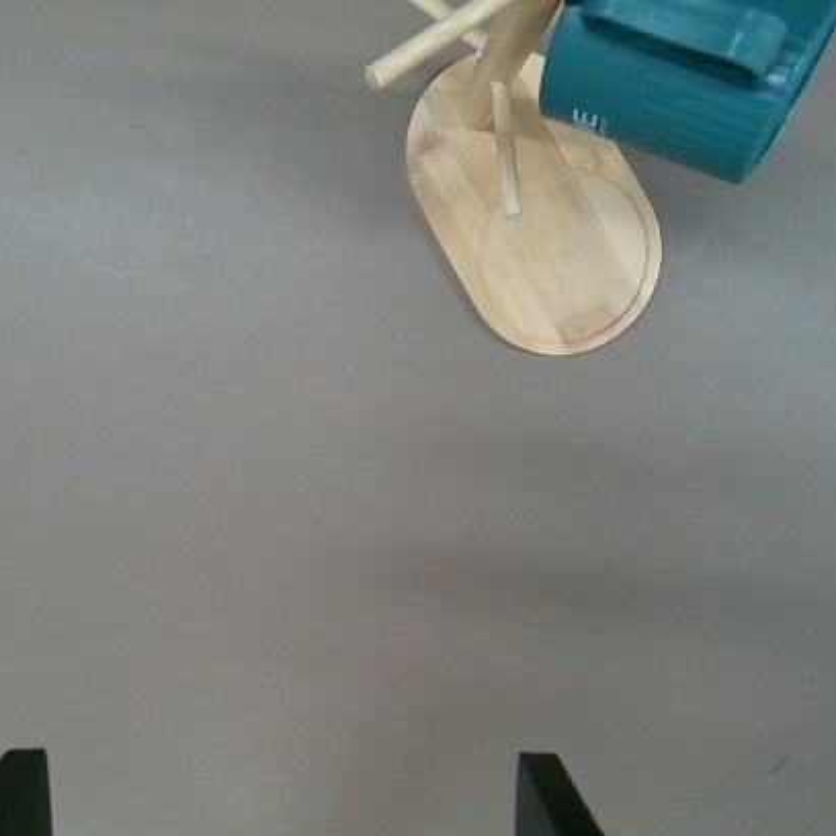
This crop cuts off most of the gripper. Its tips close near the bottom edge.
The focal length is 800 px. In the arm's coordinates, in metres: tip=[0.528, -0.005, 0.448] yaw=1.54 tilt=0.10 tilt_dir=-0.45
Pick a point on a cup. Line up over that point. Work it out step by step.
Cup: at (683, 78)
Spot straight below the gripper: (342, 477)
Offset right in the picture: about 0.148 m
Offset up in the picture: about 0.199 m
Picture right, in the arm's axes = (cos(yaw), sin(yaw)) = (cos(1.54), sin(1.54)) = (0.031, 1.000)
Picture up, in the arm's axes = (-sin(yaw), cos(yaw)) = (-1.000, 0.031)
Move = offset right * picture right + offset up * picture up = 0.148 * (0.031, 1.000) + 0.199 * (-1.000, 0.031) = (-0.194, 0.154) m
New position = tip + move = (0.528, -0.005) + (-0.194, 0.154) = (0.334, 0.149) m
Distance to move = sqrt((-0.194)^2 + 0.154^2) = 0.248 m
Lined up before moving (within 0.02 m)? 0.248 >= 0.02, so no
